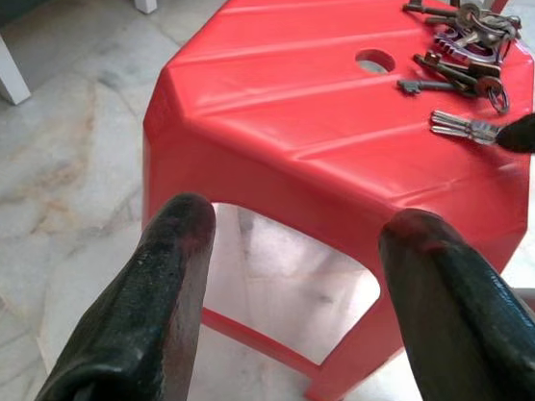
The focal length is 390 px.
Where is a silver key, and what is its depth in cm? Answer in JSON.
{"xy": [482, 132], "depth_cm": 25.8}
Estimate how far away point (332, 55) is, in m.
0.292
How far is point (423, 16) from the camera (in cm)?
34.0
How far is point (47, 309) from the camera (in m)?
0.584
